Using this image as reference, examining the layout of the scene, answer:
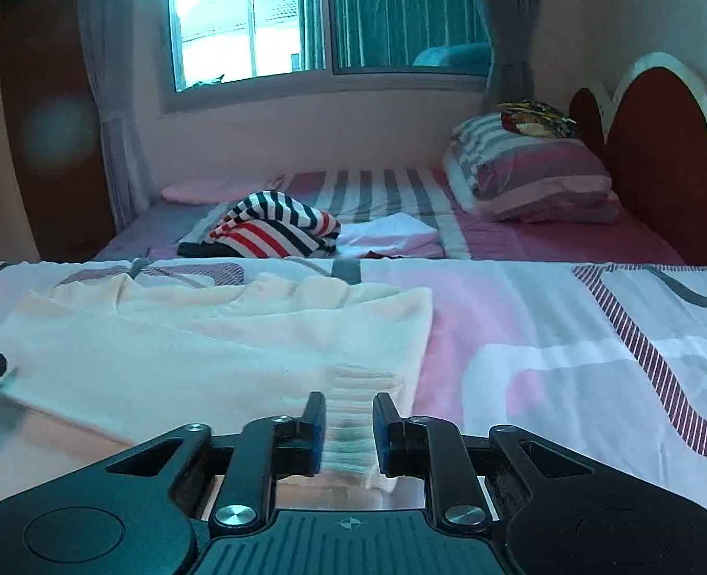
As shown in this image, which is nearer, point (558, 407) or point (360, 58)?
point (558, 407)

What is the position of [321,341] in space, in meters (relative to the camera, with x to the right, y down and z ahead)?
(-0.021, 0.035, 0.252)

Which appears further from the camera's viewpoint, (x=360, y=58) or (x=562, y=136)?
(x=360, y=58)

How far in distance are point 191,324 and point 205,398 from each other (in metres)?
0.08

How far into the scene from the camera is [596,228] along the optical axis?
1.07m

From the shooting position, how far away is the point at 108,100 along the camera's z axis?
1478mm

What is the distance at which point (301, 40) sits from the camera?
164.1 cm

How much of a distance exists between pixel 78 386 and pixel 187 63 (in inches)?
81.88

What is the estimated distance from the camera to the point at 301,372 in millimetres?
227

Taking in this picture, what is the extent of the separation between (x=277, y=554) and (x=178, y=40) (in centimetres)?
225.8

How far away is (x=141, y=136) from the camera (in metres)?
1.70

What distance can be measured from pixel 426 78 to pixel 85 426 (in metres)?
1.82

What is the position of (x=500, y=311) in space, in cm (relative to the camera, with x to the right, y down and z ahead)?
(11.1, 1.7, 27.9)

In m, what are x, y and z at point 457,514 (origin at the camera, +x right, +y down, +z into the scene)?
(0.017, 0.037, 0.054)

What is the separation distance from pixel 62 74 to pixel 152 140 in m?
0.77

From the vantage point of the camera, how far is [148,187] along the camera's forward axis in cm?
180.5

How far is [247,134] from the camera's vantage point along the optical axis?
171.8 centimetres

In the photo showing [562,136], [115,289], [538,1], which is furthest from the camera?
[538,1]

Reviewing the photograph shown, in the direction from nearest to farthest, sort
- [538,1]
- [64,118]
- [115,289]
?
1. [115,289]
2. [538,1]
3. [64,118]

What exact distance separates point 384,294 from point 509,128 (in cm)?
120.9

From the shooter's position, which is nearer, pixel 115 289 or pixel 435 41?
pixel 115 289

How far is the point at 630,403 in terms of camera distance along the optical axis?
18.8cm

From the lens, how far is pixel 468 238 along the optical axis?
105.7 centimetres
